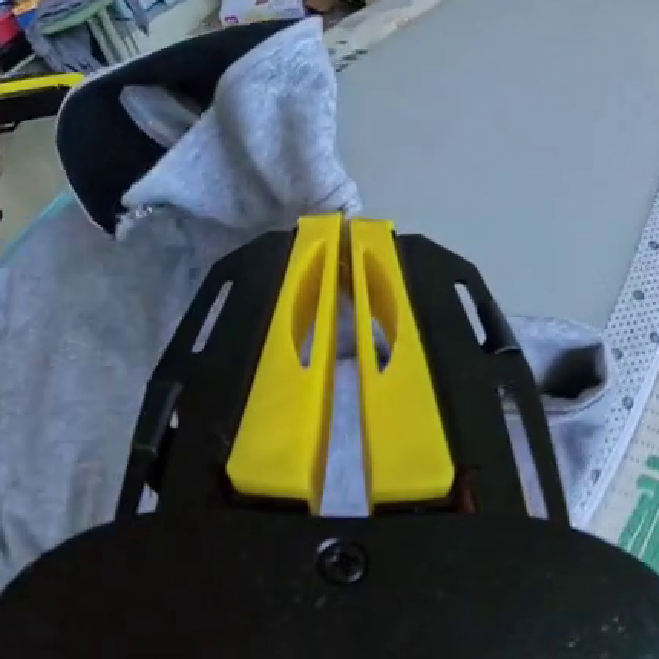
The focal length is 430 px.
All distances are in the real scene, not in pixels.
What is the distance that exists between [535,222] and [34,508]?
709 mm

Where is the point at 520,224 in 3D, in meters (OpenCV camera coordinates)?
(0.249, -0.130, 0.520)

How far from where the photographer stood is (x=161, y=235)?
61.1 centimetres

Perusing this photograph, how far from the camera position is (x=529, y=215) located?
1.721 ft

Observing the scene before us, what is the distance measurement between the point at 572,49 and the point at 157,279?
0.94 meters

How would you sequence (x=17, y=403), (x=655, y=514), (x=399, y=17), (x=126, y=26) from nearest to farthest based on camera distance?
(x=655, y=514), (x=17, y=403), (x=399, y=17), (x=126, y=26)

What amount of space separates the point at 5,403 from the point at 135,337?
0.22 meters

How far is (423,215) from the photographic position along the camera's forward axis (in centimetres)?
54.9

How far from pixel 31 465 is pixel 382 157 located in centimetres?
64.2

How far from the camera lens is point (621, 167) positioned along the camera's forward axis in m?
0.54

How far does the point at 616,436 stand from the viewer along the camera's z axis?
38.7 cm

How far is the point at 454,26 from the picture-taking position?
83.2cm

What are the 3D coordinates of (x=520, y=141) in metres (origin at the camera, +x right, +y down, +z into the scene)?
(0.305, -0.289, 0.603)

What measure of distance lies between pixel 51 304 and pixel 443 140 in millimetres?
658

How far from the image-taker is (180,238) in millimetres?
593

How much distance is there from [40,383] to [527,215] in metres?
0.68

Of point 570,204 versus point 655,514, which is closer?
point 655,514

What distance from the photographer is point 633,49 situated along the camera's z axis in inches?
26.75

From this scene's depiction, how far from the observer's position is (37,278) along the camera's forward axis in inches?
24.52

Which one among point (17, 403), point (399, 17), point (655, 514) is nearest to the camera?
point (655, 514)

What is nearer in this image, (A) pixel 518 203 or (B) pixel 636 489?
(B) pixel 636 489

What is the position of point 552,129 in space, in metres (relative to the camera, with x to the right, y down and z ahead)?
(0.370, -0.317, 0.603)

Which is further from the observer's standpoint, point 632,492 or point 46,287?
point 46,287
